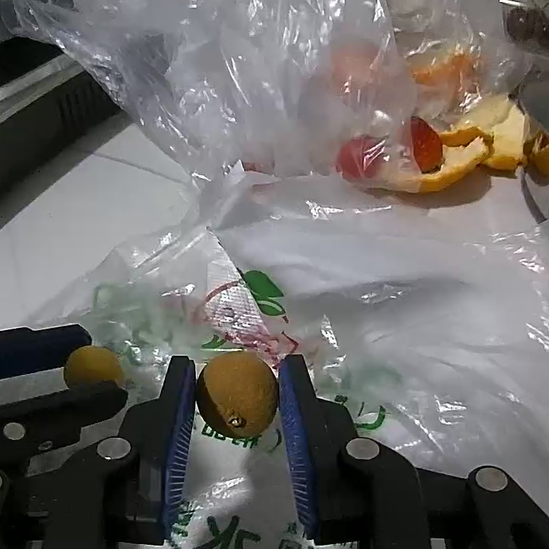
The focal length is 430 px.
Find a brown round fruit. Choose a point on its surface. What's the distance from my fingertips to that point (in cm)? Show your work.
Where the fingertips would meet: pixel (238, 372), depth ≈ 12.9 cm
Brown round fruit: pixel (239, 391), depth ≈ 11.4 cm
Forward = object depth - fingertip depth = 11.4 - 12.9 = -1.5 cm
Right of the fingertips ≈ 0.0 cm
Down from the fingertips ≈ 0.1 cm
Total distance = √(forward² + right² + down²) = √((-1.5)² + 0.0² + 0.1²) = 1.5 cm
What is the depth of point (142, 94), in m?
0.312
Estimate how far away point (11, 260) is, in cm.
28.2
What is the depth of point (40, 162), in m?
0.379
